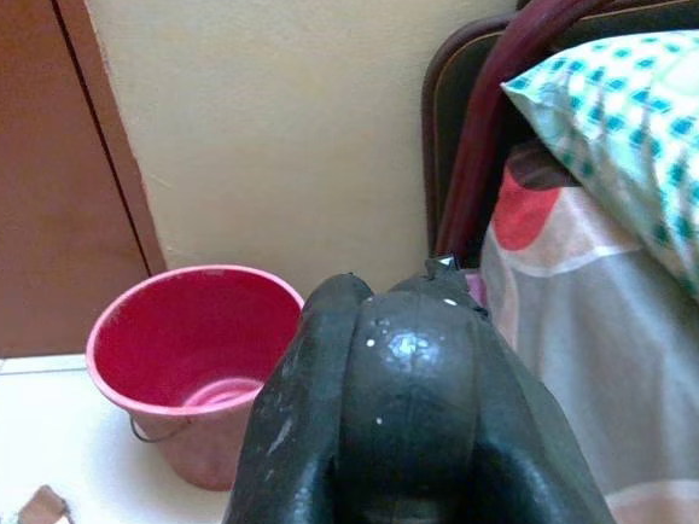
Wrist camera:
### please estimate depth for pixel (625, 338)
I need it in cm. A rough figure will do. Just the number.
38

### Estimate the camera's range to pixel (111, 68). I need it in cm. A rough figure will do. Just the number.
64

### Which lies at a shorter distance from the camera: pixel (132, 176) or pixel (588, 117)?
pixel (588, 117)

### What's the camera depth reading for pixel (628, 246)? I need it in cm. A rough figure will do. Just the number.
41

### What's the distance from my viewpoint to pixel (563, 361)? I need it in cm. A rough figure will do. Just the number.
45

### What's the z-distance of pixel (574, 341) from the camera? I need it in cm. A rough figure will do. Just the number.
44

